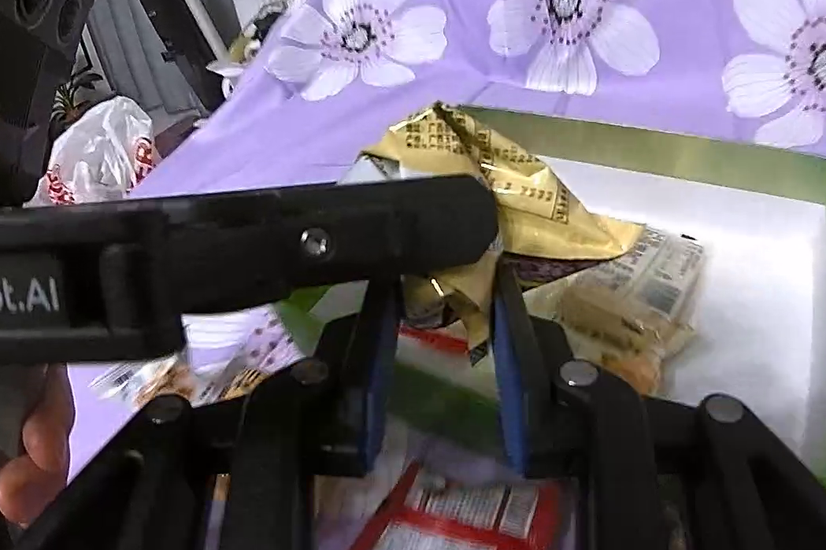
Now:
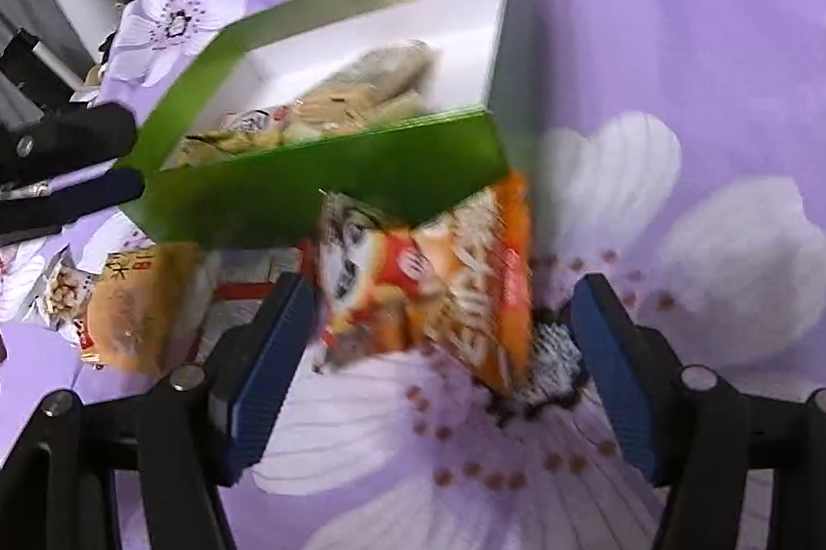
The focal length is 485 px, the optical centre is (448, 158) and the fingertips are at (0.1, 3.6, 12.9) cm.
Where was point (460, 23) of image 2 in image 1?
[745, 225]
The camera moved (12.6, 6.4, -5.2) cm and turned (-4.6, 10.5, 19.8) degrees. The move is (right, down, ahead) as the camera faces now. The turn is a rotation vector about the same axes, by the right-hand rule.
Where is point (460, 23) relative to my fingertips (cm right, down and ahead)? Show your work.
Same point in image 1: (745, 225)
Lens distortion: too large to triangulate
Estimated depth ~ 35.9 cm
Right of the camera ~ 0.9 cm
Down from the camera ~ -10.3 cm
From the fingertips = (right, down, depth) - fingertips = (0.9, -10.3, 35.9) - (0.1, 3.6, 12.9) = (0.8, -13.9, 23.0) cm
Is that point where the fingertips would close? no
